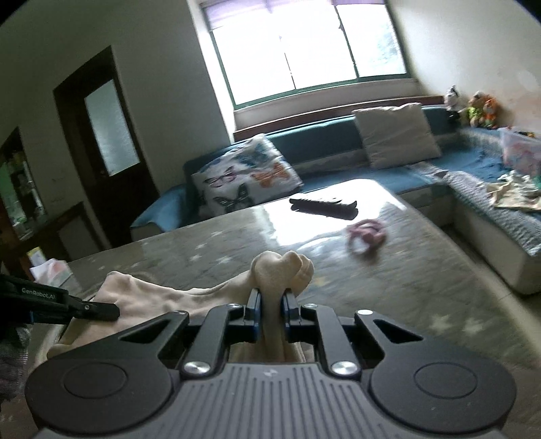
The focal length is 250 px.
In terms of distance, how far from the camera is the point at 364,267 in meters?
0.306

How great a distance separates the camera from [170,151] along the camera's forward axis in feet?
6.192

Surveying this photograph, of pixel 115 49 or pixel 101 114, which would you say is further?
pixel 101 114

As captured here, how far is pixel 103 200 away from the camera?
87.52 inches

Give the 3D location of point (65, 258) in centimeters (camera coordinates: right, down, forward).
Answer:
(-254.9, 30.4, 232.6)

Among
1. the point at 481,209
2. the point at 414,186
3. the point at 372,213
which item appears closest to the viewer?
the point at 372,213

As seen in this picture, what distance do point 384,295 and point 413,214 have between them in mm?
194

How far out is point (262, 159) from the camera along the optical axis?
5.209 ft

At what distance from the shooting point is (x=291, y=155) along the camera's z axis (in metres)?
1.754

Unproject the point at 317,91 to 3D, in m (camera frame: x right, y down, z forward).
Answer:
(0.455, -1.412, 2.165)

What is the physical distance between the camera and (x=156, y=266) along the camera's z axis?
48.0cm

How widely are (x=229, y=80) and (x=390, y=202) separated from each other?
8.156 ft

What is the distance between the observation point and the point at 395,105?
1.975 meters

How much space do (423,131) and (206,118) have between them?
5.434 ft

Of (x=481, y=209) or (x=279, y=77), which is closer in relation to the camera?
(x=481, y=209)

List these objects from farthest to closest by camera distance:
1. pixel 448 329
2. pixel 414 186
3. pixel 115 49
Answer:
pixel 115 49, pixel 414 186, pixel 448 329

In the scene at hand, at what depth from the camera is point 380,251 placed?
32.4cm

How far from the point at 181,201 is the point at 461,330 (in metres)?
1.725

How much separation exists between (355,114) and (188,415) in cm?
189.9

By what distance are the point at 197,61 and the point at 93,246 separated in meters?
2.155

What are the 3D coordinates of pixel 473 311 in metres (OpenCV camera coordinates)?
(0.207, 0.079, 0.185)

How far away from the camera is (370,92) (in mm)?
2129

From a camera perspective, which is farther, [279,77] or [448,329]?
[279,77]
